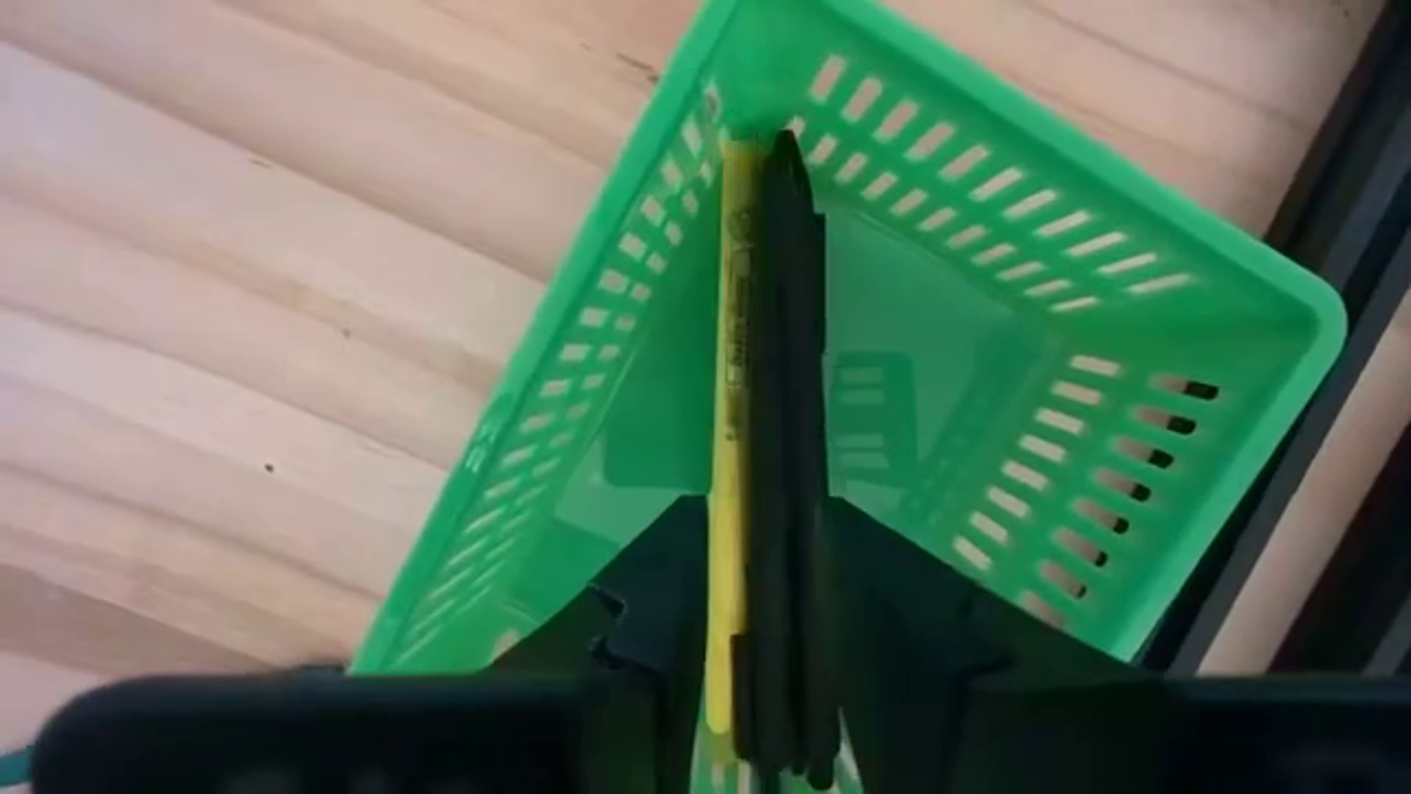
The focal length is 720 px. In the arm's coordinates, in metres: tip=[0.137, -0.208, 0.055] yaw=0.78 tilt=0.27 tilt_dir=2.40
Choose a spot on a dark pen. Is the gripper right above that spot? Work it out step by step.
Dark pen: at (790, 398)
Where the gripper would land: (755, 486)
Offset right in the image ≈ 0.007 m
Offset up in the image ≈ 0.017 m
Image right, in the arm's axes = (cos(yaw), sin(yaw)) = (cos(0.78), sin(0.78)) = (0.711, 0.703)
Image up, in the arm's axes = (-sin(yaw), cos(yaw)) = (-0.703, 0.711)
Move = offset right × image right + offset up × image up = 0.007 × (0.711, 0.703) + 0.017 × (-0.703, 0.711) = (-0.007, 0.017) m
Goal = tip + move = (0.137, -0.208) + (-0.007, 0.017) = (0.130, -0.191) m
Length of the move = √((-0.007)² + 0.017²) = 0.018 m
Lined up (within 0.02 m)? 0.018 < 0.02, so yes
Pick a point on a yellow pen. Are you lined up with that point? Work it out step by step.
Yellow pen: at (728, 398)
Where the gripper would land: (755, 486)
Offset right in the image ≈ -0.004 m
Offset up in the image ≈ 0.017 m
Image right, in the arm's axes = (cos(yaw), sin(yaw)) = (cos(0.78), sin(0.78)) = (0.711, 0.703)
Image up, in the arm's axes = (-sin(yaw), cos(yaw)) = (-0.703, 0.711)
Move = offset right × image right + offset up × image up = -0.004 × (0.711, 0.703) + 0.017 × (-0.703, 0.711) = (-0.015, 0.009) m
Goal = tip + move = (0.137, -0.208) + (-0.015, 0.009) = (0.122, -0.199) m
Length of the move = √((-0.015)² + 0.009²) = 0.017 m
Lined up (within 0.02 m)? 0.017 < 0.02, so yes
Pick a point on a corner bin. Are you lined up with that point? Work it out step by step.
Corner bin: at (1235, 285)
Where the gripper would land: (755, 486)
Offset right in the image ≈ 0.080 m
Offset up in the image ≈ 0.038 m
Image right, in the arm's axes = (cos(yaw), sin(yaw)) = (cos(0.78), sin(0.78)) = (0.711, 0.703)
Image up, in the arm's axes = (-sin(yaw), cos(yaw)) = (-0.703, 0.711)
Move = offset right × image right + offset up × image up = 0.080 × (0.711, 0.703) + 0.038 × (-0.703, 0.711) = (0.030, 0.083) m
Goal = tip + move = (0.137, -0.208) + (0.030, 0.083) = (0.167, -0.125) m
Length of the move = √(0.030² + 0.083²) = 0.088 m
Lined up (within 0.02 m)? 0.088 ≥ 0.02, so no
